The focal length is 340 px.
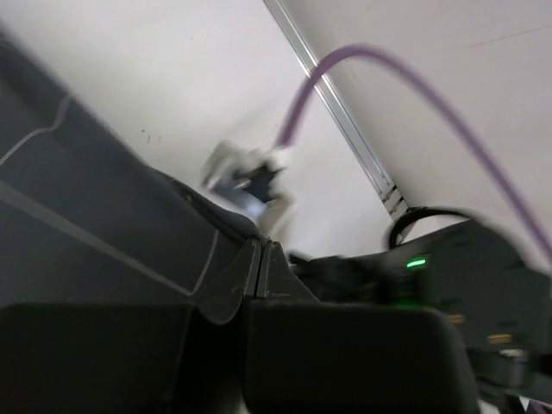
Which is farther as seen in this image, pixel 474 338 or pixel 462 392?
pixel 474 338

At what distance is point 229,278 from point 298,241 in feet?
1.443

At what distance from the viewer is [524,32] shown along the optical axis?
1.393 feet

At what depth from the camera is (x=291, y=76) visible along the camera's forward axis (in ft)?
1.844

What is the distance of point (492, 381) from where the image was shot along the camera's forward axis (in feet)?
0.691

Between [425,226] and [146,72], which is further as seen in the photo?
[425,226]

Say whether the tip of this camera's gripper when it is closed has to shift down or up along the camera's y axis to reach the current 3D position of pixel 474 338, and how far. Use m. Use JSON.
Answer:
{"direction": "down", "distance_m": 0.040}

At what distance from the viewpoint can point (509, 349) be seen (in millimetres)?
147

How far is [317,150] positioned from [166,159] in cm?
25.5

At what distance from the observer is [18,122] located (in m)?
0.299

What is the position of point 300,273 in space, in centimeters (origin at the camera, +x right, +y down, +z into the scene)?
(1.6, 4.2, 22.6)

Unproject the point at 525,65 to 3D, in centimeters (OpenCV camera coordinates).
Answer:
(33.1, -19.2, 44.4)

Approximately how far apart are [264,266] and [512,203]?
2.024ft

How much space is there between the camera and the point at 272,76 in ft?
1.775

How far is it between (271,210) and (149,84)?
332mm

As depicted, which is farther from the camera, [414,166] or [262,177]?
[414,166]

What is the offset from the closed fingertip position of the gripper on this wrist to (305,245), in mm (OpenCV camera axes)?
(53, 39, 391)

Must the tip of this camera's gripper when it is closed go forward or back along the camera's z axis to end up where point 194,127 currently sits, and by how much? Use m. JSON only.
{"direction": "forward", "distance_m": 0.313}

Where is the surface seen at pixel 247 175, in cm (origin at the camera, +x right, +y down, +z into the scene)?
(-1.5, -1.9, 18.7)

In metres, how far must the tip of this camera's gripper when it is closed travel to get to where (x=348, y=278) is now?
0.093

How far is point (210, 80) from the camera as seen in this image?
48.2 centimetres

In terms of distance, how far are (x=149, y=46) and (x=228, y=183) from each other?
0.351 m

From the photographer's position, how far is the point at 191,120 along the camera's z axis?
0.461 metres

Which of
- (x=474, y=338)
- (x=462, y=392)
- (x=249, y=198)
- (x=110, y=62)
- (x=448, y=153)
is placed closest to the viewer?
(x=462, y=392)

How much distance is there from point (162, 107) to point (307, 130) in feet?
0.777

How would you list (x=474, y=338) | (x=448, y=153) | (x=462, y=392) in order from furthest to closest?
(x=448, y=153) → (x=474, y=338) → (x=462, y=392)

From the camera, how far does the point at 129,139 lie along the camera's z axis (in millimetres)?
417
